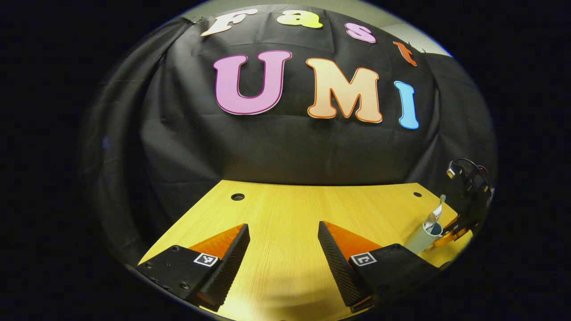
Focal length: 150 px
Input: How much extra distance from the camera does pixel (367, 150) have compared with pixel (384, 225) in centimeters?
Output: 22.2 cm.
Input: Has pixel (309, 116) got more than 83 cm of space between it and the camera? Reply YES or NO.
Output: NO
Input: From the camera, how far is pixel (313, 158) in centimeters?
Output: Maybe 55.3 cm.
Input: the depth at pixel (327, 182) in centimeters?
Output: 59.5 cm.
